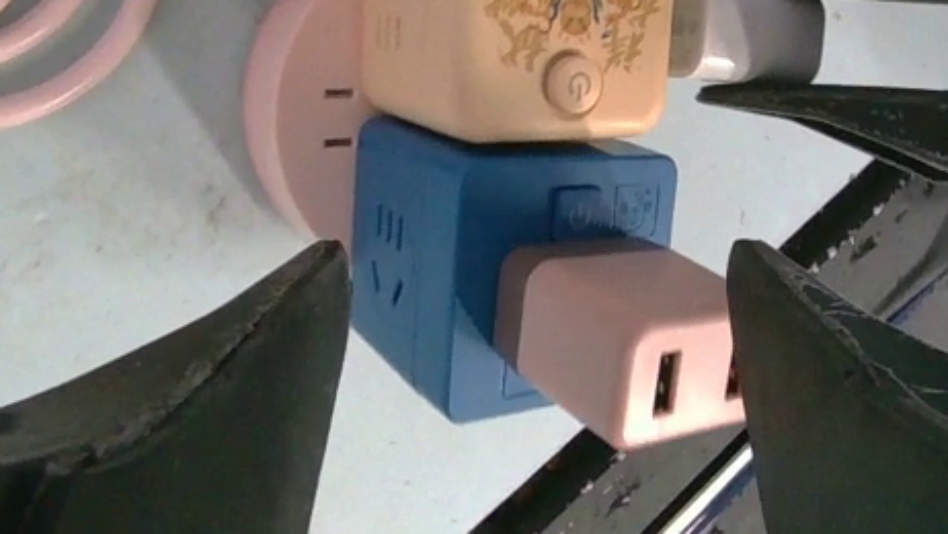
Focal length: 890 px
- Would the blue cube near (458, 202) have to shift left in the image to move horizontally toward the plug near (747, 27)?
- no
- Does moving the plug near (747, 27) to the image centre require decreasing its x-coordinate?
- yes
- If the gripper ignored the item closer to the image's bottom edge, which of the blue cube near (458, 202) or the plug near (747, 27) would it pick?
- the plug
